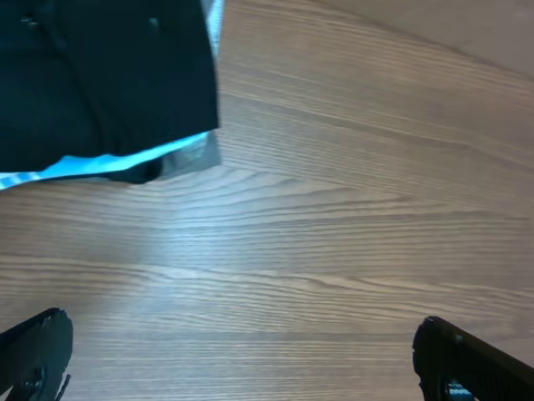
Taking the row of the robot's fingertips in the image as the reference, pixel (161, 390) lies below it.
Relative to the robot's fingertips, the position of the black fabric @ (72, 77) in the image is higher.
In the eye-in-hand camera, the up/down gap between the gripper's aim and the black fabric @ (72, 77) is 4.1 centimetres up.
